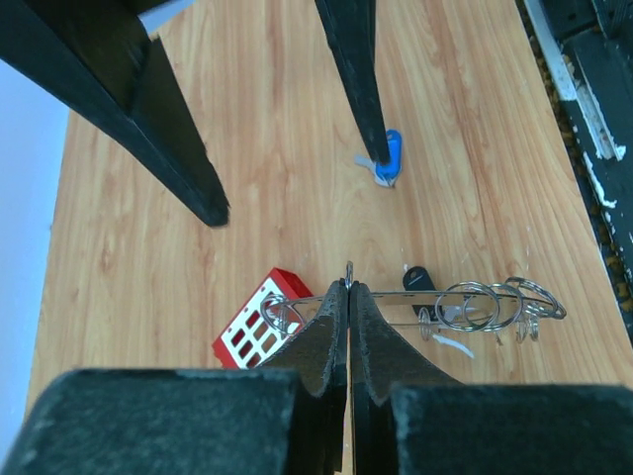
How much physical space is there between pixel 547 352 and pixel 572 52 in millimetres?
228

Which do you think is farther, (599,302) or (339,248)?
(339,248)

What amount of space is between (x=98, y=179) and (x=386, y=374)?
0.685m

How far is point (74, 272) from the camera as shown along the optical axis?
24.71 inches

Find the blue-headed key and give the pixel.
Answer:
(394, 156)

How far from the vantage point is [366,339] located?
0.095 meters

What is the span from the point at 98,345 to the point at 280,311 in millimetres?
314

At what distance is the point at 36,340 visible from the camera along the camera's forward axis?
636 mm

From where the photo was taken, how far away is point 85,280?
60.7cm

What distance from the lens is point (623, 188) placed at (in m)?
0.268

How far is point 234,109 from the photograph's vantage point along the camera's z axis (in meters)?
0.524

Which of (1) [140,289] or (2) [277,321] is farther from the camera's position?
(1) [140,289]

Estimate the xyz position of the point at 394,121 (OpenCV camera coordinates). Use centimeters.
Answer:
(7.2, -10.6, 38.8)

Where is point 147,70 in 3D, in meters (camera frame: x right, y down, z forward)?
(-0.051, -0.051, 0.134)

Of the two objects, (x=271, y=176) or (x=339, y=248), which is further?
(x=271, y=176)

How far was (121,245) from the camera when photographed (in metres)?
0.581

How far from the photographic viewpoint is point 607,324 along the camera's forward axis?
253 millimetres

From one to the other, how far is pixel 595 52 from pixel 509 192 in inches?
4.85
